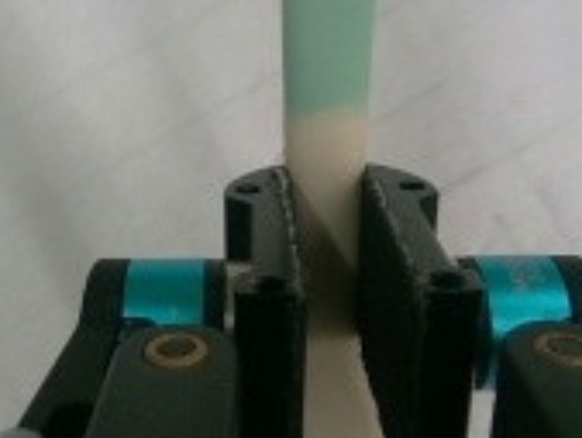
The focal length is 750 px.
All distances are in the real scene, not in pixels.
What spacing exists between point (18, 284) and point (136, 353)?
0.089 metres

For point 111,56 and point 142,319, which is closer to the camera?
point 142,319

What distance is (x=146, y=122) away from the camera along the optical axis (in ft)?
0.503

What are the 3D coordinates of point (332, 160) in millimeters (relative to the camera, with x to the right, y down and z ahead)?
(6, -8, 107)

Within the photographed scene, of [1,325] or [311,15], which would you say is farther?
[1,325]

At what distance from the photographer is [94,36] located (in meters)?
0.155

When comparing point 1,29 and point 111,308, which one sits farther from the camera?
point 1,29

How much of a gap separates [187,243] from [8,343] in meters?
0.041

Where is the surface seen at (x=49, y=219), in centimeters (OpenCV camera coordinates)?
(-4.9, 0.0, 15.0)

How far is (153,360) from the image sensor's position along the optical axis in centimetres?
6.8

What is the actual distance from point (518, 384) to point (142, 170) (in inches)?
3.97

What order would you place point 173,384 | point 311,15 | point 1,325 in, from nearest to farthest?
point 173,384 → point 311,15 → point 1,325

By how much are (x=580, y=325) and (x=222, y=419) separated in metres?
0.037

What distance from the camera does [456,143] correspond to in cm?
15.8

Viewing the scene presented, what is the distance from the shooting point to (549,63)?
16.1cm

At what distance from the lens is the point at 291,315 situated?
7.5cm

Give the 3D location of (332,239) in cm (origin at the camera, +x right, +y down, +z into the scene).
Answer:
(0.6, 0.3, 11.3)

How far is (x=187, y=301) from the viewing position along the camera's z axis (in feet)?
0.274

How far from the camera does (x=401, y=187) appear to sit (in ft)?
0.337

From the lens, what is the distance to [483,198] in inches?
6.18

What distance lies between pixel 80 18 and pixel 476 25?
0.276ft

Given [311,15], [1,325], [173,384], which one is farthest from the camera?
[1,325]

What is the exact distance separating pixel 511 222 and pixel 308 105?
72 millimetres
